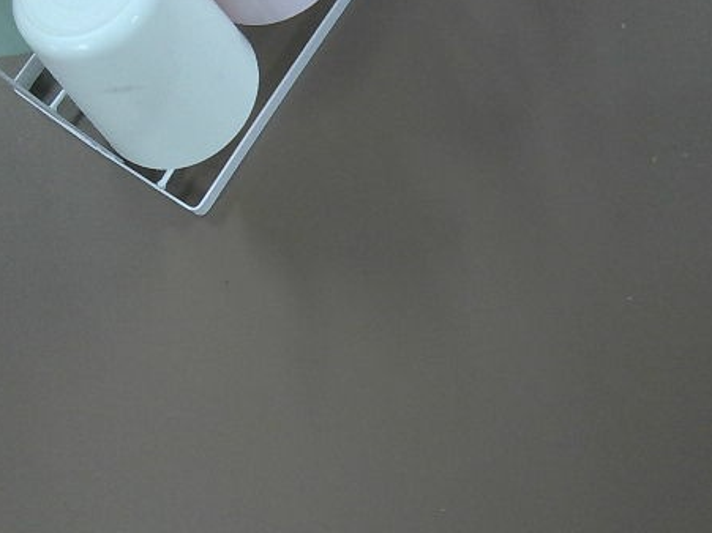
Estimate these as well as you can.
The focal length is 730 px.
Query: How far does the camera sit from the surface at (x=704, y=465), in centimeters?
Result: 36.0 cm
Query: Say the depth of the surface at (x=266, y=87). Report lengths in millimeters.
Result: 399 mm
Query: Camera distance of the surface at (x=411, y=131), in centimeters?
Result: 39.1 cm
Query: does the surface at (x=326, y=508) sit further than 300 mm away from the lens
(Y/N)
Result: Y
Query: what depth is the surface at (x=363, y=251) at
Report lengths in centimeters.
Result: 38.4 cm
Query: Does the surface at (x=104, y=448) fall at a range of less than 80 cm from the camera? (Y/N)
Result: Y
